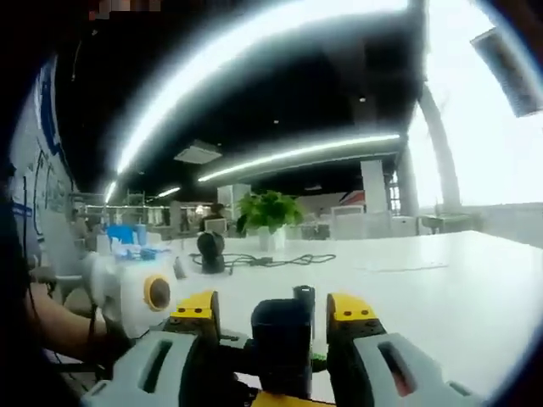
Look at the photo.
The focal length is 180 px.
deeper object, the spot at <189, 150> vs the spot at <232, 181> ... spot at <232, 181>
range to the spot at <286, 69> (centimetres) ... 168
est. distance the spot at <376, 71> to the spot at <286, 69> (centimetres) ... 116
the spot at <296, 308> depth (from camera) (centimetres) ... 8
d(the spot at <232, 181>, the spot at <296, 308>) (centimetres) ... 509
